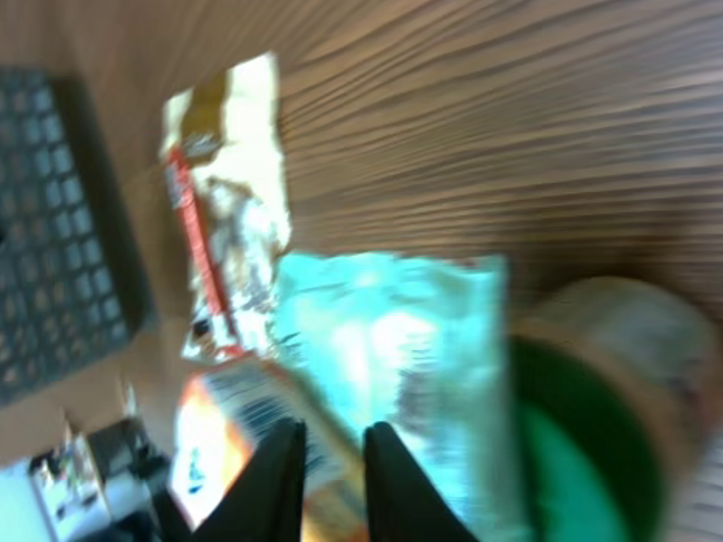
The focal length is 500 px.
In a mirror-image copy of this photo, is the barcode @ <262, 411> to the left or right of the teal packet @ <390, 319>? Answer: Right
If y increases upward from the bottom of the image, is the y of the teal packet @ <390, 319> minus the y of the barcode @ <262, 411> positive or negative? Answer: Positive
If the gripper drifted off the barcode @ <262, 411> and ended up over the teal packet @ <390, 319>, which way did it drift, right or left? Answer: Right
